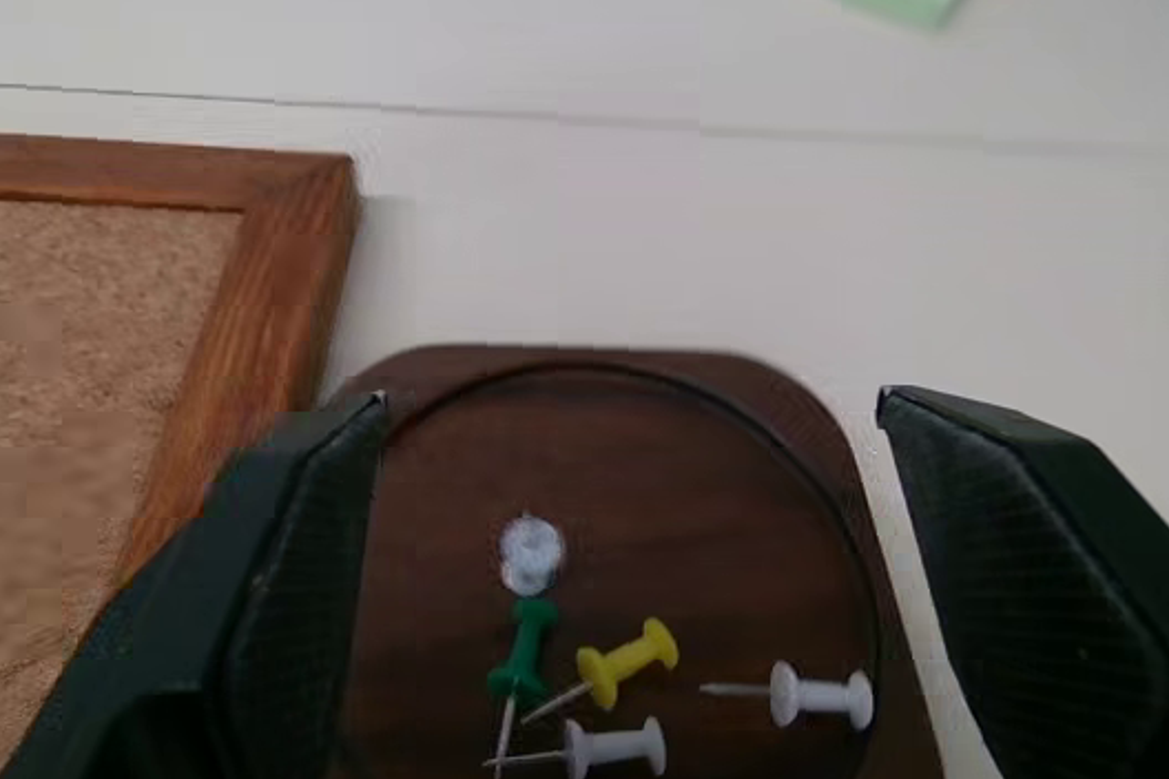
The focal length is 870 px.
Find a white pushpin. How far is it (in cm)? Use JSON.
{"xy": [795, 696], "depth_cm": 13.0}
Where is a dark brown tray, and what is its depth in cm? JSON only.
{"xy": [698, 530], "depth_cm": 14.9}
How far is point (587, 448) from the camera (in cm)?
15.8
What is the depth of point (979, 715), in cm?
8.2
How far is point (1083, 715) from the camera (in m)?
0.07
